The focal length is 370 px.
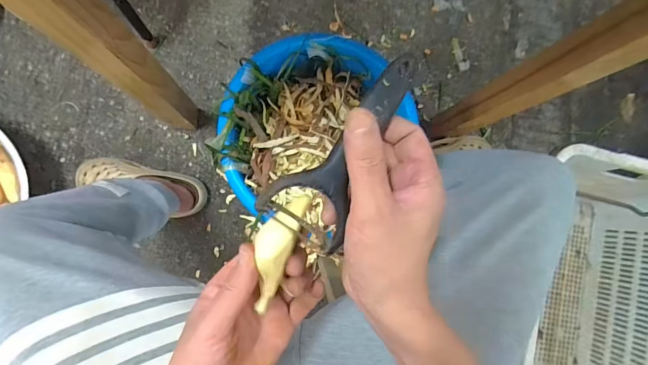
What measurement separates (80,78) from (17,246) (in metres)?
0.668

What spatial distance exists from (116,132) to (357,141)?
857 millimetres

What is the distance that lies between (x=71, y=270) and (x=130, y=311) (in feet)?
0.252

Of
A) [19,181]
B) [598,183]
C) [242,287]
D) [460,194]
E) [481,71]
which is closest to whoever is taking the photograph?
[242,287]

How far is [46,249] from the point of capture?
1.284 feet

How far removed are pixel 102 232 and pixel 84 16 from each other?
10.28 inches

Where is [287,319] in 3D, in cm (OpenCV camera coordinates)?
(-3.1, 11.5, 30.9)

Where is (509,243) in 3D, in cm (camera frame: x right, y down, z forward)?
(20.8, 6.8, 41.1)

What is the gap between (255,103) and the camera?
2.185 feet

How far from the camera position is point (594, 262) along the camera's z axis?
0.994 meters

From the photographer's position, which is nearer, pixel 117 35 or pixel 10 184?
pixel 117 35

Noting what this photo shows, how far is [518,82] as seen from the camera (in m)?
0.607

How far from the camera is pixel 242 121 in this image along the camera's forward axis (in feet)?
2.088

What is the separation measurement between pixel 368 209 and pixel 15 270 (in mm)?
380

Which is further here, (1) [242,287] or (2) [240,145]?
(2) [240,145]

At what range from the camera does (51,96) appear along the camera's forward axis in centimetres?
89.1

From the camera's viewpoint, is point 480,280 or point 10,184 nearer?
point 480,280

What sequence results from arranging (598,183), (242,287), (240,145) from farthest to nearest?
(598,183) → (240,145) → (242,287)

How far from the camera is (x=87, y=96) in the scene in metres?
0.896

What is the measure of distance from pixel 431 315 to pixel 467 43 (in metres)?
0.953

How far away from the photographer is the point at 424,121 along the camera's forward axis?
971 mm

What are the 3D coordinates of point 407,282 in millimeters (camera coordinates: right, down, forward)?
(51, 61, 227)

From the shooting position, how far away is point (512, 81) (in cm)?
62.6
